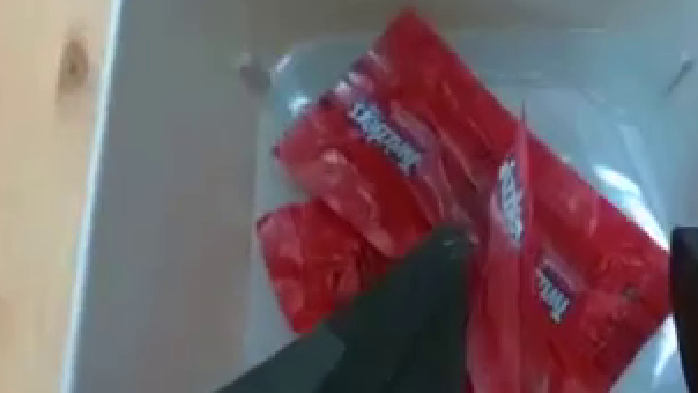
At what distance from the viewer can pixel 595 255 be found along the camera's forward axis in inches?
7.71

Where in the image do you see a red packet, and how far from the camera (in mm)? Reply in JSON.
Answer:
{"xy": [502, 375], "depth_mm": 188}

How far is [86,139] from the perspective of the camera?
0.235 m

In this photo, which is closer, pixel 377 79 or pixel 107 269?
pixel 107 269

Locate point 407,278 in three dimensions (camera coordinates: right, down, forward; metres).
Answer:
(0.007, 0.009, 0.088)

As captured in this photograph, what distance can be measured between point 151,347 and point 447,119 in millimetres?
94

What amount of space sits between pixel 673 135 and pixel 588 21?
4.2 centimetres

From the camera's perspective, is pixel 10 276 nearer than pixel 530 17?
No

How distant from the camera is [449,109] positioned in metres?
0.208

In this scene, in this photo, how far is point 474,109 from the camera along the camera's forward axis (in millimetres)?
208

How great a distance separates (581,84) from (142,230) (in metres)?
0.127

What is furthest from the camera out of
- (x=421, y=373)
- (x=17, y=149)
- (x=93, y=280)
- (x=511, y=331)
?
(x=17, y=149)

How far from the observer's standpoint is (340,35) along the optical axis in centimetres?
21.8

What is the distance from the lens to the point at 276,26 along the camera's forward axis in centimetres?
20.9

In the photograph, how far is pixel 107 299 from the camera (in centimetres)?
14.6

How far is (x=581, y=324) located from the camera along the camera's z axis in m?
0.192

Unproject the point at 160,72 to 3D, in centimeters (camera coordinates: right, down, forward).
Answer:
(-3.8, -2.6, 16.7)
